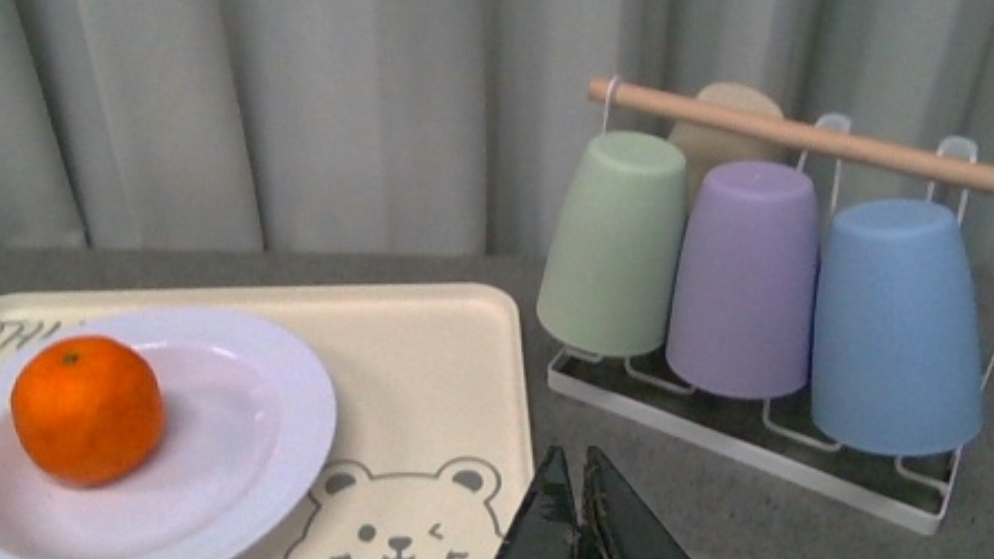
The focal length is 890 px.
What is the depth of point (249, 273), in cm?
67.3
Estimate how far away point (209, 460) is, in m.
0.498
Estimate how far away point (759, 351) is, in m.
0.450
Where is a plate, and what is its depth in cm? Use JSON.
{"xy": [12, 542], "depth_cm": 43.2}
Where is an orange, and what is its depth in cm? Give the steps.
Pixel: (85, 402)
Edge pixels: (56, 345), (121, 476)
Span in the image = √((121 - 56)² + (476 - 345)²) = 146 px
True span ≈ 7.8 cm
Depth = focal length · true span / span in the image = 890 · 7.8 / 146 = 47.5 cm
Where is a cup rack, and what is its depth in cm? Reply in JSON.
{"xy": [766, 435], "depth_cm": 50.1}
